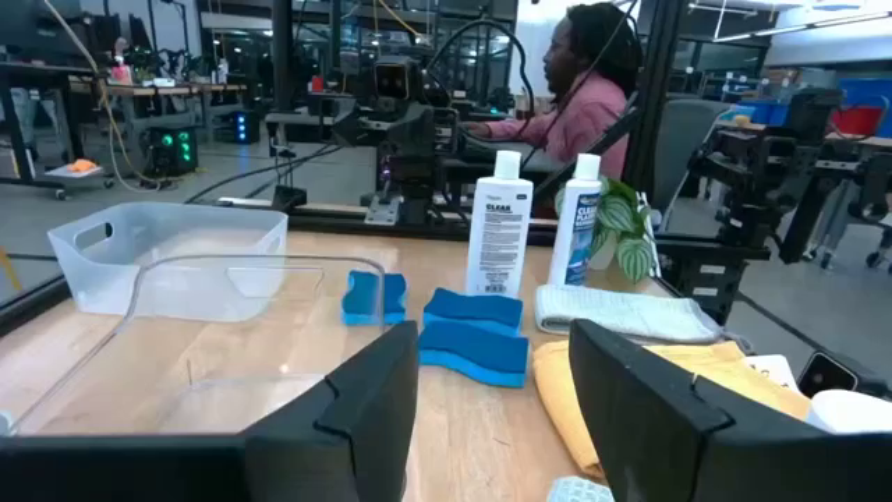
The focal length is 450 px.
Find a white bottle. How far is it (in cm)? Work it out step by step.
Pixel: (503, 193)
Edges: (471, 220), (526, 226)
Size in the image = sqrt((526 - 471)^2 + (226 - 220)^2) = 55 px
Real size: about 6.2 cm
Depth = focal length * real size / size in the image = 450 * 6.2 / 55 = 50.7 cm
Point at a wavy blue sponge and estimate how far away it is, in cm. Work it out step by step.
Pixel: (488, 313)
Edges: (426, 306), (520, 317)
Size in the image = sqrt((520 - 426)^2 + (317 - 306)^2) = 95 px
Real size: about 9.8 cm
Depth = focal length * real size / size in the image = 450 * 9.8 / 95 = 46.4 cm
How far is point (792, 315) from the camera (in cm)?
243.7
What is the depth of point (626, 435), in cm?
7.8
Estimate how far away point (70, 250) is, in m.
0.42
